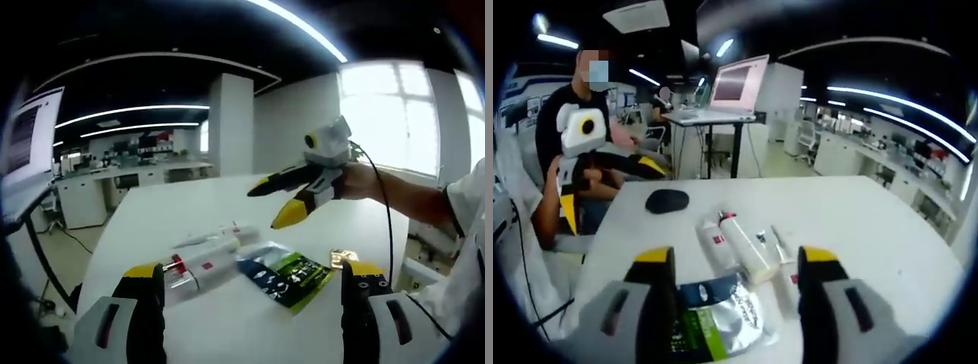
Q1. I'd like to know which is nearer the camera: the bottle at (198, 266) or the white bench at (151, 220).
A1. the bottle

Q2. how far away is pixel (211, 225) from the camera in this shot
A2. approximately 422mm

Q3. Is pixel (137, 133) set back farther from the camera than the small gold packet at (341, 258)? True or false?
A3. true

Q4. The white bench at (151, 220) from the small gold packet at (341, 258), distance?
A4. approximately 522mm

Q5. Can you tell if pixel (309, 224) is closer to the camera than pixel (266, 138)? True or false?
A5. true

